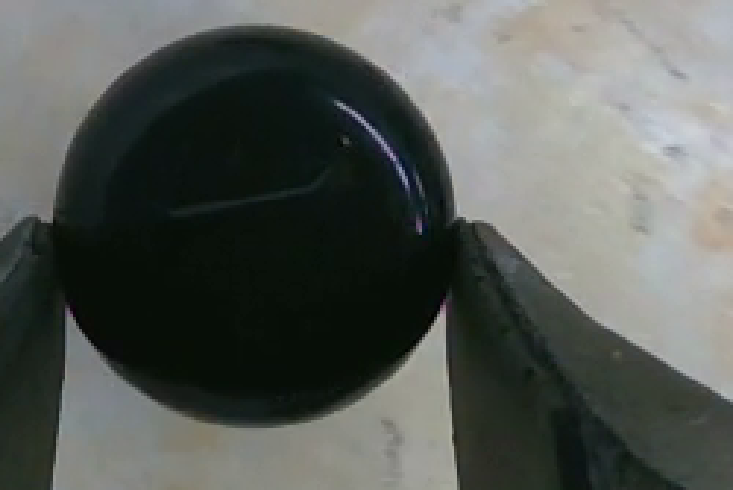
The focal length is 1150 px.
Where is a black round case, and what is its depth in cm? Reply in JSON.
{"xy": [253, 209], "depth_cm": 13.2}
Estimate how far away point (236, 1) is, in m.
0.206
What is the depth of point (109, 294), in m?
0.133
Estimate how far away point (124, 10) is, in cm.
20.4
